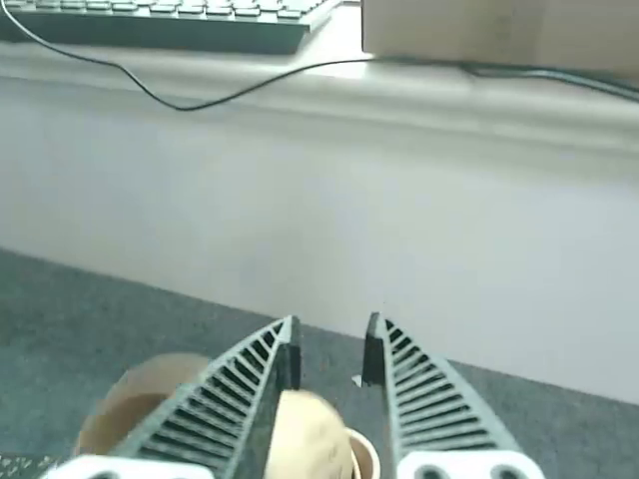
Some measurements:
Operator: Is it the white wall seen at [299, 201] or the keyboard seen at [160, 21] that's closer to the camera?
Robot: keyboard
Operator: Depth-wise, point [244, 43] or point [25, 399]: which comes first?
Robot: point [244, 43]
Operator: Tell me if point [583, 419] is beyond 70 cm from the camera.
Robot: no
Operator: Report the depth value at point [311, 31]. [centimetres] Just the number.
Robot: 29.7
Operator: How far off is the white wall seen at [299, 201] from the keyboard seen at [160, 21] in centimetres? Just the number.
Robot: 16.7
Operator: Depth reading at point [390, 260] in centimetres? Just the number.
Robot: 39.4
